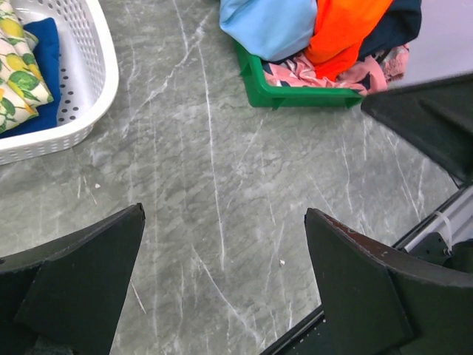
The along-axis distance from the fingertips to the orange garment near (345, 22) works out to 11.5 in.
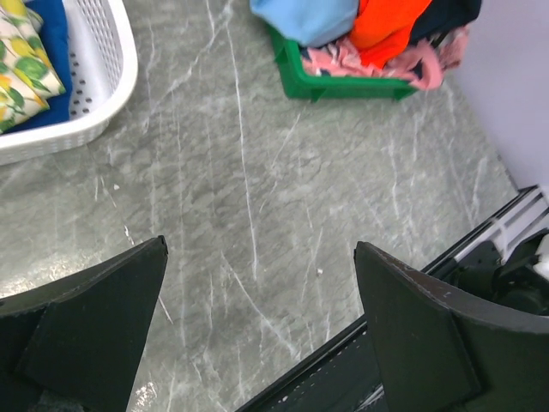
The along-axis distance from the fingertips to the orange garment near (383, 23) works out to 12.6 in.
